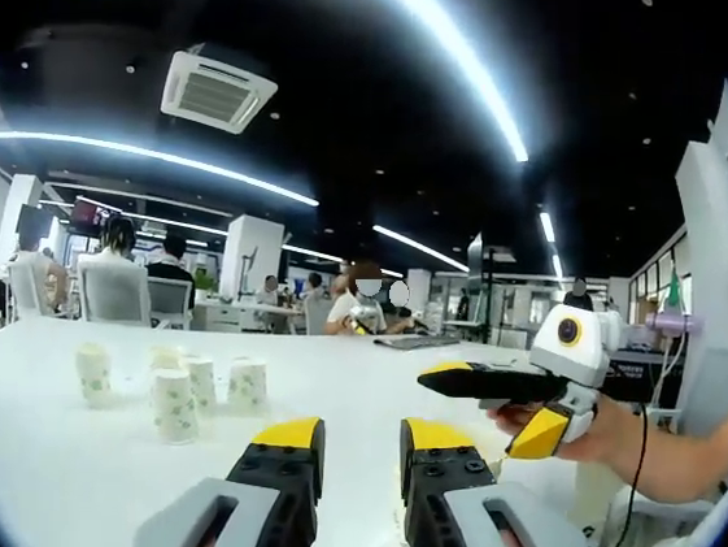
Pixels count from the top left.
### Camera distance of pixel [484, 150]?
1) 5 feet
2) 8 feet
2

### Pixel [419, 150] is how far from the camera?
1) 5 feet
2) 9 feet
2

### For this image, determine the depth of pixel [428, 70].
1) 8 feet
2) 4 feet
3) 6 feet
3

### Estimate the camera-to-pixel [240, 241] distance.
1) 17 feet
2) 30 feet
1

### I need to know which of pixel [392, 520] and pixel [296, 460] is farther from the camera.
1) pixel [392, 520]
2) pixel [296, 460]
1

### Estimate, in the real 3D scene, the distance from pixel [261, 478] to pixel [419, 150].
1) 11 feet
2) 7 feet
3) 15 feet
1

